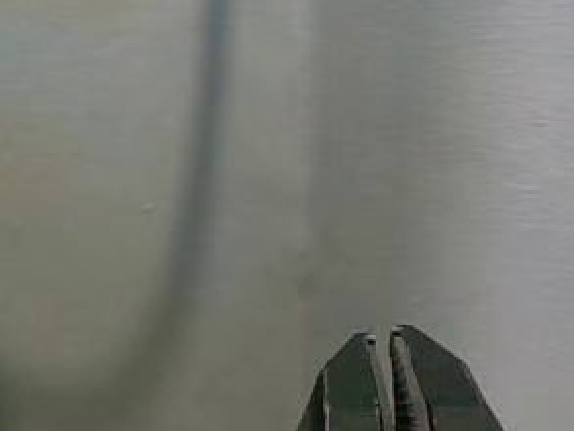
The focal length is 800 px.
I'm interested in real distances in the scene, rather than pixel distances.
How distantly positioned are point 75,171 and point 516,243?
1.260ft

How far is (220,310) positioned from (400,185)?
278 mm

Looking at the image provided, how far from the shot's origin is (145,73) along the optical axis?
0.662 metres

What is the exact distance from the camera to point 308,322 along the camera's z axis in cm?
78.7

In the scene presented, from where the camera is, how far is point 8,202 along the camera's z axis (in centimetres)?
66.3

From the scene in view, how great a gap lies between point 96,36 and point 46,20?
4.0cm

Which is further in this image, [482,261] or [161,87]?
[161,87]

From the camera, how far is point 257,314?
80.4 cm

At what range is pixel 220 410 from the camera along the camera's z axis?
84.0cm

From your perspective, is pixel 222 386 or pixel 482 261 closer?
pixel 482 261

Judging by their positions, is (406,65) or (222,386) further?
(222,386)

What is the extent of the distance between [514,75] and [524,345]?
0.516 feet

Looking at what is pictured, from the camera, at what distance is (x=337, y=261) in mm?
708

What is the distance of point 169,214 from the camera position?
725mm

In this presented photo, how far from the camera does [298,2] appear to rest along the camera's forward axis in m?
0.678

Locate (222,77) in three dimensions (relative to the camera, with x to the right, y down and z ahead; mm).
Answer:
(-55, -117, 685)

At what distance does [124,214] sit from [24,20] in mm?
186

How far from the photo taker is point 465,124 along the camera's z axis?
49.5 cm

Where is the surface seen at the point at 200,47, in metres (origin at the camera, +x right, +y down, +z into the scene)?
(-0.071, -0.139, 0.669)

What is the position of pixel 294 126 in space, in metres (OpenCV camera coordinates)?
(0.007, -0.080, 0.728)

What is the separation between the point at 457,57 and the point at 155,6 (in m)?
0.265
